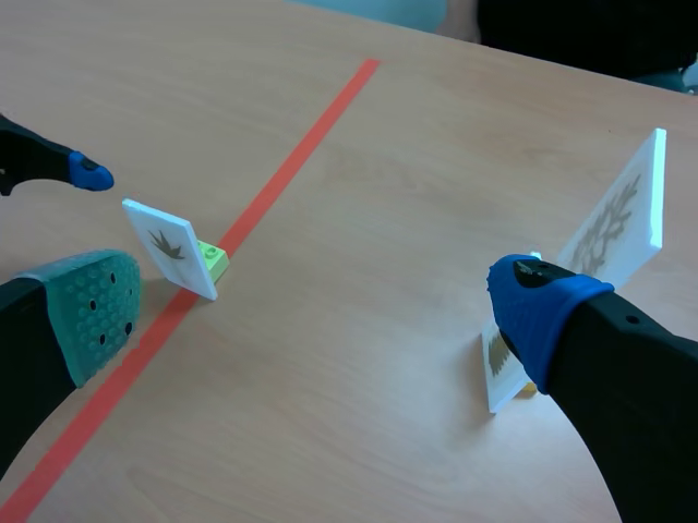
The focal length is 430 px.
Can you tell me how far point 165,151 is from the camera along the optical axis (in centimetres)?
46.0

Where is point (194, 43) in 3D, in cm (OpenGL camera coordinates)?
(-22.0, 29.5, -57.5)

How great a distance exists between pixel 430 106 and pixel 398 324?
28.8 centimetres

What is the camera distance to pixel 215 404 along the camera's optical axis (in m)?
0.315

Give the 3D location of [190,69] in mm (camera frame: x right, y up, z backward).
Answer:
(-213, 245, -544)

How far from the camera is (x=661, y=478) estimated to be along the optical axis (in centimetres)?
6.5

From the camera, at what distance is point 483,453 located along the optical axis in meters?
0.300

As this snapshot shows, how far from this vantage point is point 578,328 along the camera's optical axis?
8.4 cm

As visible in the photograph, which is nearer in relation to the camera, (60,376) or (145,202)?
(60,376)

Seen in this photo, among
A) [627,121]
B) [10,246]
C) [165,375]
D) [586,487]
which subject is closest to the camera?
[586,487]

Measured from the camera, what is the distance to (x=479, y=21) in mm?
733

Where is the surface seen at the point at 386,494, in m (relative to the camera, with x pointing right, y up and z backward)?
(0.021, -0.158, -0.285)

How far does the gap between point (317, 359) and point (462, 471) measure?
0.132 meters

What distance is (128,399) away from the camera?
1.034 feet

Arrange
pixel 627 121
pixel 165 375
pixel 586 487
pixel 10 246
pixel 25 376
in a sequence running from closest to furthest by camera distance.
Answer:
pixel 25 376
pixel 586 487
pixel 165 375
pixel 10 246
pixel 627 121

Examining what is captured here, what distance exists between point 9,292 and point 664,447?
0.115 metres

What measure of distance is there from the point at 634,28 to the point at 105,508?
2.819 ft

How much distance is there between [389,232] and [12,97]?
0.491 meters

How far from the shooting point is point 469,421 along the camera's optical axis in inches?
12.29

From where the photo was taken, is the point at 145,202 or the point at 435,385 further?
the point at 145,202

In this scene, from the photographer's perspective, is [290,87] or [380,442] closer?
[380,442]

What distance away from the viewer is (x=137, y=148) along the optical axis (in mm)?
462

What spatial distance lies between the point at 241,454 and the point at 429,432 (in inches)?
5.27
